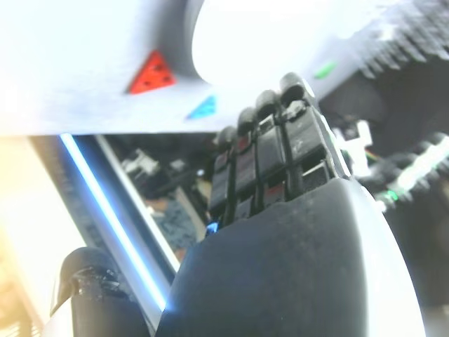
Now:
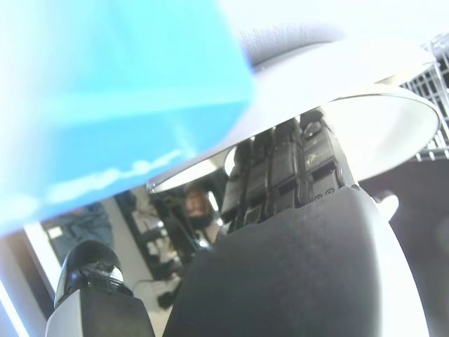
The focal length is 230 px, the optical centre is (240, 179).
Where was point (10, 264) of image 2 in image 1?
[121, 213]
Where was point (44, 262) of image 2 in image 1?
[143, 214]
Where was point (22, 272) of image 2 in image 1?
[129, 219]
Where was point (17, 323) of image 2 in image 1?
[131, 252]
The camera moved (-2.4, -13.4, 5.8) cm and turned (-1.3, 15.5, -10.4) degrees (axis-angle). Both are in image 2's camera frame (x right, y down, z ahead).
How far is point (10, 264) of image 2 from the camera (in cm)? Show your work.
Same point in image 1: (121, 213)
Lens distortion: too large to triangulate
Depth ≈ 36.2 cm
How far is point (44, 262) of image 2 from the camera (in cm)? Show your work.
Same point in image 1: (143, 214)
Lens distortion: small
Corrected for the turn = (143, 214) rotated by (1.3, -15.5, 10.4) degrees = (53, 187)
Disparity in y = 187 − 262 = -75 px
Pixels from centre = 187 − 179 = 8 px
Depth = (focal length × move down − pixels from centre × move ahead) ÷ disparity = (230 × (-13.4) − 8 × 5.8) ÷ (-75) = (-3082 − 46.4) ÷ (-75) = -3128.4 ÷ (-75) = 41.7 cm
